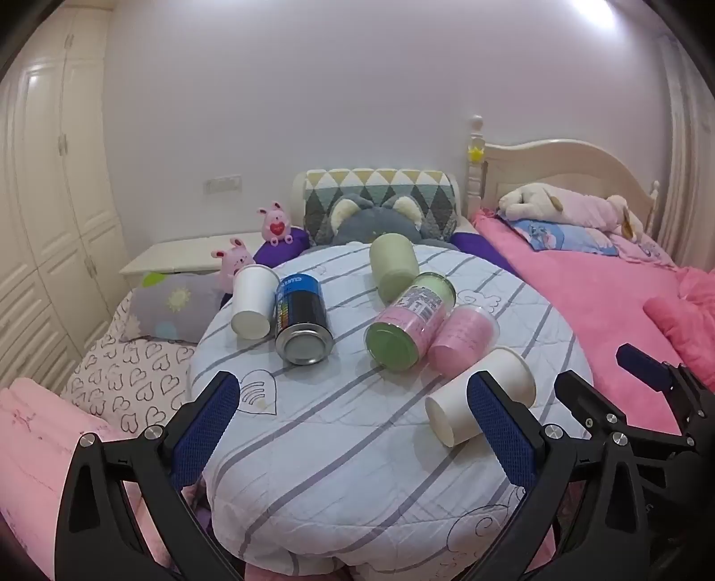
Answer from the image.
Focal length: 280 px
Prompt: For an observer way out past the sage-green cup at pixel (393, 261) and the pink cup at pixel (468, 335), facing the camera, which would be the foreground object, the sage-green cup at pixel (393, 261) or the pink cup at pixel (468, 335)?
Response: The sage-green cup

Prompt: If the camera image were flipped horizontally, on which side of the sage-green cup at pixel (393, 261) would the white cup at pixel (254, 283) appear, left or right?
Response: Right

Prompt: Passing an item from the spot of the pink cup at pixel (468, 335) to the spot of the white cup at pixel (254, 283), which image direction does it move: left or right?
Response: Left

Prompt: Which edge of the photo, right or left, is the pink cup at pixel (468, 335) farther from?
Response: Left

